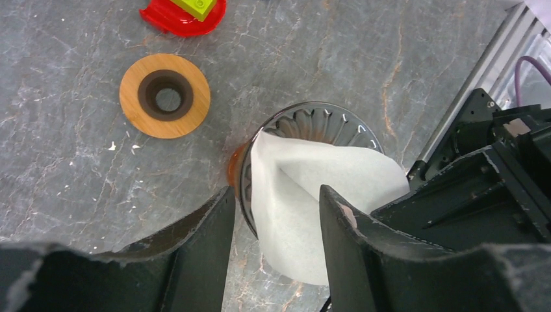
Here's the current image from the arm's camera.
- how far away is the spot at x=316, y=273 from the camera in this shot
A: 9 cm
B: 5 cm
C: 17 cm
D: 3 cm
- C
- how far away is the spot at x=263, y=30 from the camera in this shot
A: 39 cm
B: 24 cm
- A
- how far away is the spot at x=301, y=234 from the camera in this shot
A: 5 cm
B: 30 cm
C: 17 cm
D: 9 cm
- C
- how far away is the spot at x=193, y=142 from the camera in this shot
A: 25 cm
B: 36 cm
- B
